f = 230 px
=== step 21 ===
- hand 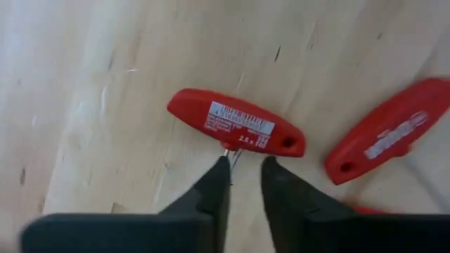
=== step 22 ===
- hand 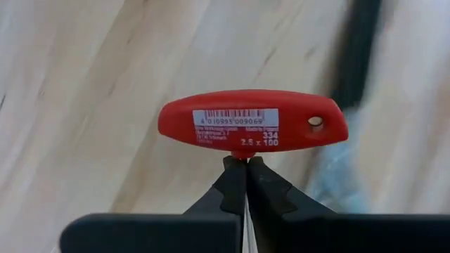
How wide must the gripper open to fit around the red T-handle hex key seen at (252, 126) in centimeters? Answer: 2.5
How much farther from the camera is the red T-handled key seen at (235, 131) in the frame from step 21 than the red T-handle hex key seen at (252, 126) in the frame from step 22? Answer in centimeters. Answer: 2.6
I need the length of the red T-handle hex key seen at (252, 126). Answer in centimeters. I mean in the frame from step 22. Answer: 7.4
